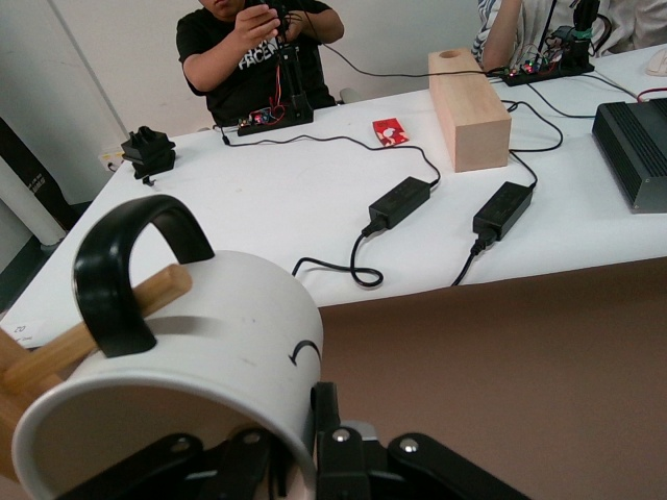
Measured from the camera, point (438,224) is 64 cm away.
The 3D distance between point (71,205) and point (375,235) comes to 222 cm.
From point (88,314) to point (587,114) it is 96 cm.
From the lens, point (375,235) is about 64 cm away.
The distance between the lens and point (71,205) is 223 cm.
Looking through the camera, point (377,194) is about 73 cm away.
